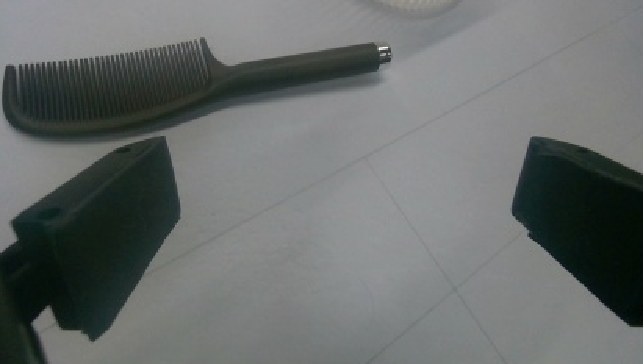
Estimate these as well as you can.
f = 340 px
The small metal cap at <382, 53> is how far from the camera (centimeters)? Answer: 21.9
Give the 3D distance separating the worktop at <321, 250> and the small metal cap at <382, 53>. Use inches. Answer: 5.2
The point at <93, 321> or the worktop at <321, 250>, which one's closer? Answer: point at <93, 321>
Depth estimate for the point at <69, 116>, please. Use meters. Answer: 0.178
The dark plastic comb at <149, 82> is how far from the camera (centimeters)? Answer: 19.3
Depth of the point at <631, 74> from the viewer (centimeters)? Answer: 29.6
